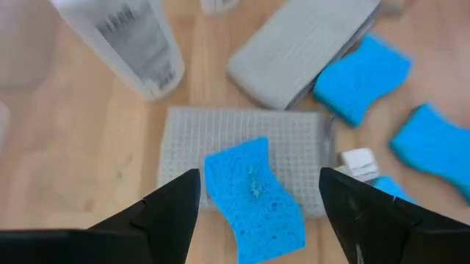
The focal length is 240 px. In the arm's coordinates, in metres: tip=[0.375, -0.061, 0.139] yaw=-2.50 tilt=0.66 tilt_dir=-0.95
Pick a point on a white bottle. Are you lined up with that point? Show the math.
White bottle: at (121, 26)
Going straight down, the gripper lands at: (246, 193)
Error right in the image ≈ -0.094 m
Error up in the image ≈ 0.113 m
Image right, in the arm's axes = (cos(yaw), sin(yaw)) = (cos(-2.50), sin(-2.50)) = (-0.801, -0.598)
Image up, in the arm's axes = (-sin(yaw), cos(yaw)) = (0.598, -0.801)
Move = error right × image right + error up × image up = -0.094 × (-0.801, -0.598) + 0.113 × (0.598, -0.801) = (0.143, -0.034) m
Goal = tip + move = (0.375, -0.061) + (0.143, -0.034) = (0.518, -0.095) m
Distance to move = √(0.143² + (-0.034)²) = 0.147 m
Lined up (within 0.02 m)? 0.147 ≥ 0.02, so no
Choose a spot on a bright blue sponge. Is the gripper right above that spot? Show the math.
Bright blue sponge: at (429, 144)
Going straight down, the gripper lands at: (246, 193)
Error right in the image ≈ 0.196 m
Error up in the image ≈ 0.051 m
Image right, in the arm's axes = (cos(yaw), sin(yaw)) = (cos(-2.50), sin(-2.50)) = (-0.801, -0.598)
Image up, in the arm's axes = (-sin(yaw), cos(yaw)) = (0.598, -0.801)
Move = error right × image right + error up × image up = 0.196 × (-0.801, -0.598) + 0.051 × (0.598, -0.801) = (-0.126, -0.158) m
Goal = tip + move = (0.375, -0.061) + (-0.126, -0.158) = (0.249, -0.219) m
Distance to move = √((-0.126)² + (-0.158)²) = 0.202 m
Lined up (within 0.02 m)? 0.202 ≥ 0.02, so no
